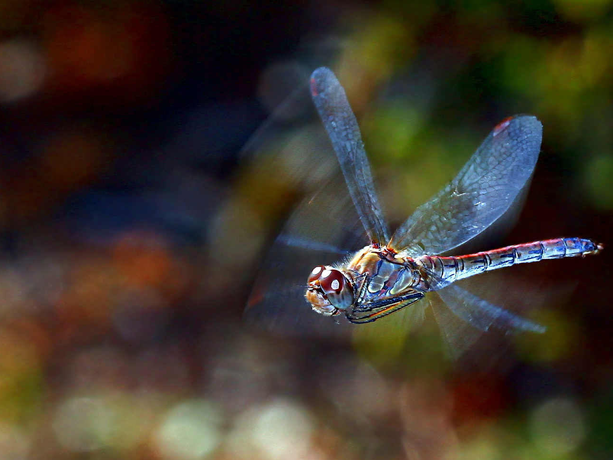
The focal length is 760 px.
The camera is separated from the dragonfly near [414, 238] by 0.105m.
